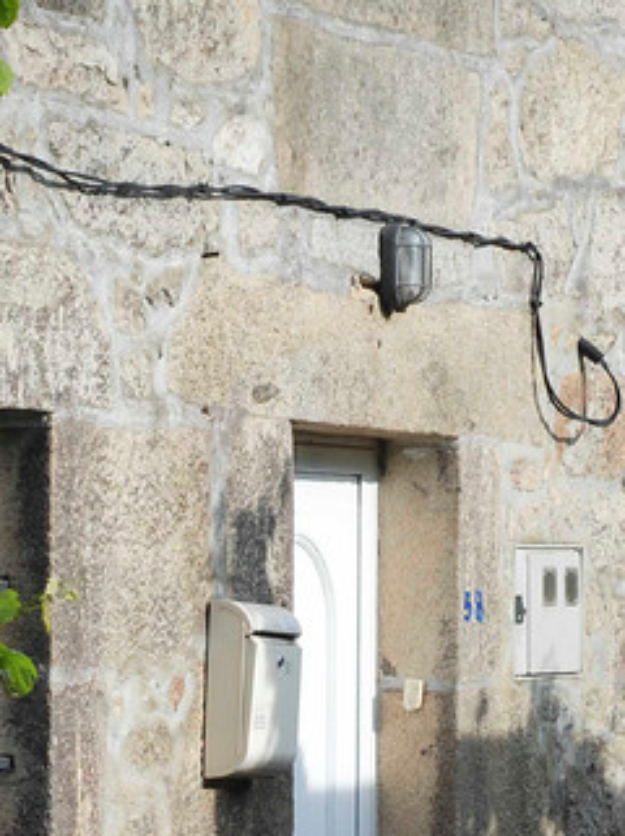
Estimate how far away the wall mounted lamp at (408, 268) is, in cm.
710.9
